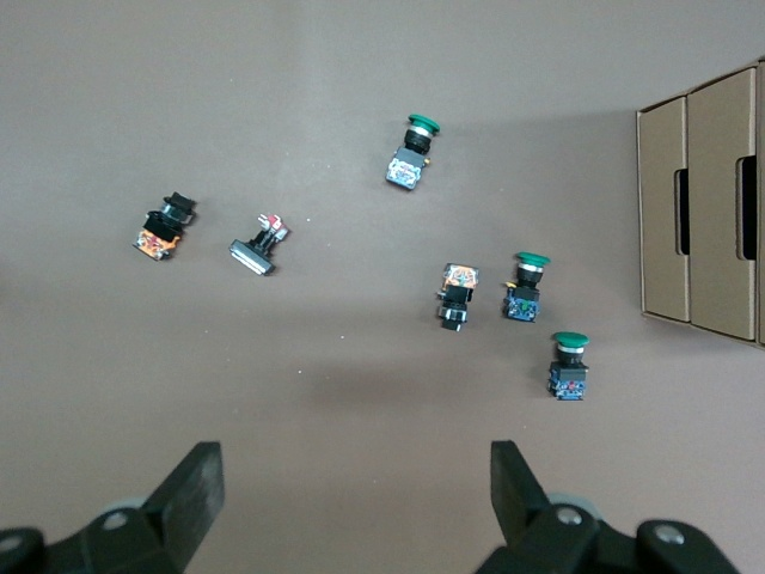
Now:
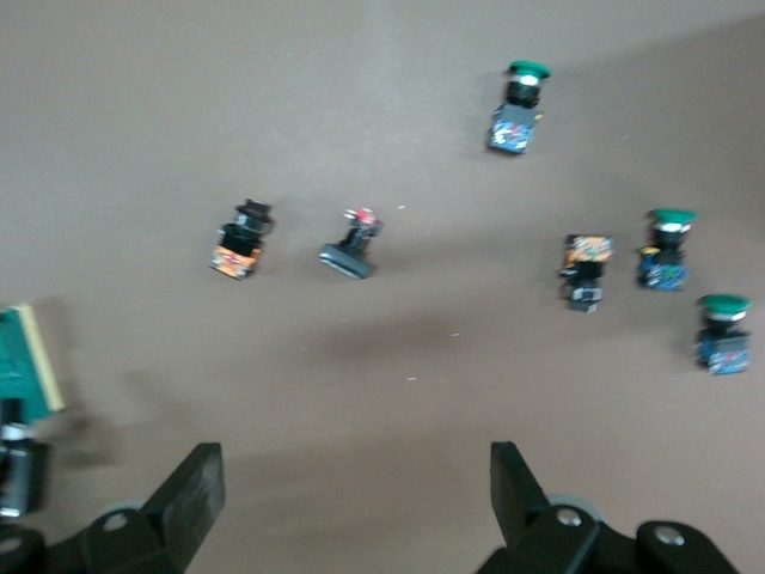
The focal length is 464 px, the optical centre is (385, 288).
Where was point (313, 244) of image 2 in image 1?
[228, 240]
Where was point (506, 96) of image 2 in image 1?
[404, 141]
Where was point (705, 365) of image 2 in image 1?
[553, 392]
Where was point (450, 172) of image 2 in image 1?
[352, 197]
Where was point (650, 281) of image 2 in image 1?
[510, 311]
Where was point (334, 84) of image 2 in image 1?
[265, 110]
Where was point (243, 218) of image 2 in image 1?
[168, 207]
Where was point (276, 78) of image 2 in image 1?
[217, 97]
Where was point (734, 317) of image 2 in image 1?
[575, 351]
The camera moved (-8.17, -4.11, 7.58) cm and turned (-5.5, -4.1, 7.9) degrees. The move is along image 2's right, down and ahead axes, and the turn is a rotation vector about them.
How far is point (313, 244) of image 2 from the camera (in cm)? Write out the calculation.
Match in image 1: (228, 240)
Lens distortion: small
Without the rotation = (228, 240) rotated by (5.5, 4.1, -7.9) degrees = (254, 216)
Disparity in x = 254 − 313 = -59 px
Pixels from centre = 254 − 385 = -131 px
Depth = (focal length × move right − pixels from centre × move ahead) / disparity = (464 × (-8.17) − (-131) × 7.58) / (-59) = (-3790.88 − (-992.98)) / (-59) = -2797.9 / (-59) = 47.4 cm
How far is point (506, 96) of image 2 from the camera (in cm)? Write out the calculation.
Match in image 1: (404, 141)
Lens distortion: small
Without the rotation = (404, 141) rotated by (5.5, 4.1, -7.9) degrees = (414, 86)
Disparity in x = 414 − 506 = -92 px
Pixels from centre = 414 − 385 = 29 px
Depth = (focal length × move right − pixels from centre × move ahead) / disparity = (464 × (-8.17) − 29 × 7.58) / (-92) = (-3790.88 − 219.82) / (-92) = -4010.7 / (-92) = 43.6 cm
